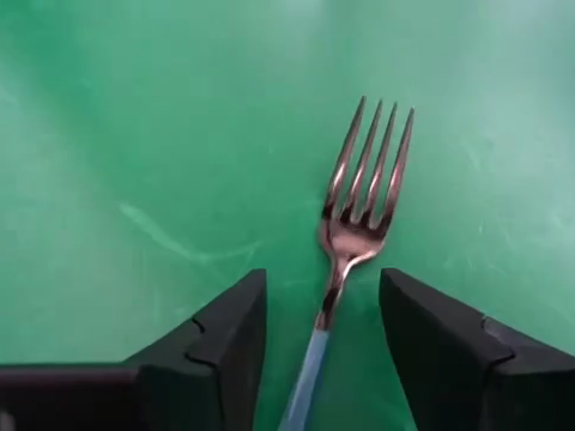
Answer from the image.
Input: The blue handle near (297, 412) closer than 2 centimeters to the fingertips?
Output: Nope.
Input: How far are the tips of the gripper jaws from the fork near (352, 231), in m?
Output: Estimated at 0.02 meters.
